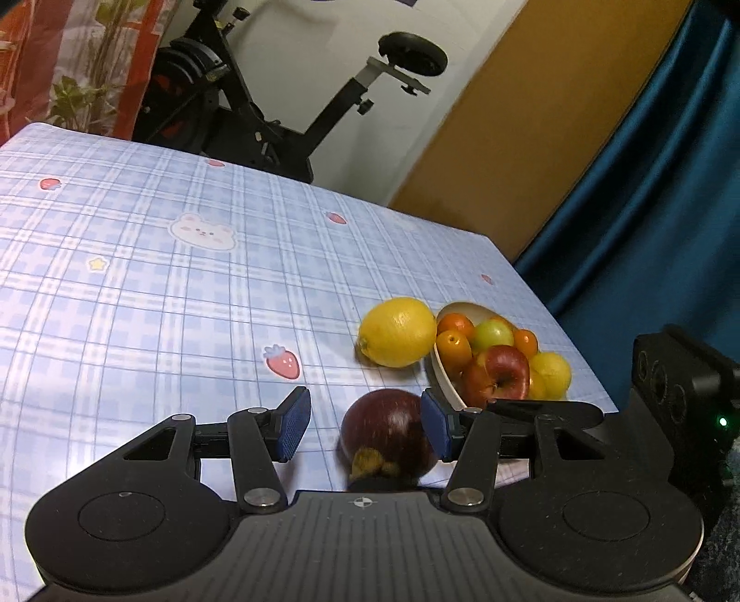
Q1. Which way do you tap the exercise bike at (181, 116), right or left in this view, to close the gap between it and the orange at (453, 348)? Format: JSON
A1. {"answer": "right"}

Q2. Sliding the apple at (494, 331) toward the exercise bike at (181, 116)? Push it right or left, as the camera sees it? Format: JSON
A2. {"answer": "left"}

